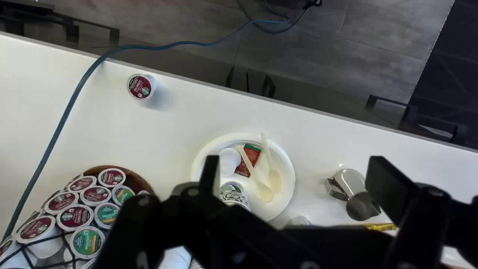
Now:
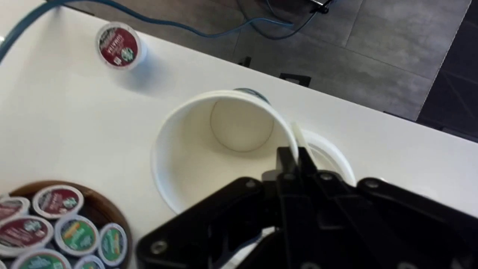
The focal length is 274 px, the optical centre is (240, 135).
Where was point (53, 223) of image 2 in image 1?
[110, 189]
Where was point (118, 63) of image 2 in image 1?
[141, 96]
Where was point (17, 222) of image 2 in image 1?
[92, 189]
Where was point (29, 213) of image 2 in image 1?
[96, 184]
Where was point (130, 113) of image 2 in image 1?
[149, 122]
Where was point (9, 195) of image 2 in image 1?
[83, 175]
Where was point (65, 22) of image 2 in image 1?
[107, 71]
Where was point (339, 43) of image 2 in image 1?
[333, 32]
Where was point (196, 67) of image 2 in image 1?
[187, 91]
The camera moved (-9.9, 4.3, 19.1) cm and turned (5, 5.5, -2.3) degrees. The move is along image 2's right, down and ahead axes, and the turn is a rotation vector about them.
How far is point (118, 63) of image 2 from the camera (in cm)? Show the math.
In image 1: (141, 96)
Lens distortion: small
Corrected for the turn = (141, 96) rotated by (-5, -5.5, 2.3) degrees = (112, 115)
Disparity in y = 115 - 63 = 52 px
Pixels from centre = 115 - 135 = -20 px
Depth = (focal length * move down - pixels from centre * move ahead) / disparity = (274 * 4.3 - (-20) * 19.1) / 52 = (1178.2 - (-382)) / 52 = 1560.2 / 52 = 30.0 cm
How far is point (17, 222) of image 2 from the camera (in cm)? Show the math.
In image 1: (92, 189)
Lens distortion: small
Corrected for the turn = (92, 189) rotated by (-5, -5.5, 2.3) degrees = (50, 211)
Disparity in x = 50 - 17 = 33 px
Pixels from centre = 50 - 240 = -190 px
Depth = (focal length * move right - pixels from centre * move ahead) / disparity = (274 * (-9.9) - (-190) * 19.1) / 33 = (-2712.6 - (-3629)) / 33 = 916.4 / 33 = 27.8 cm
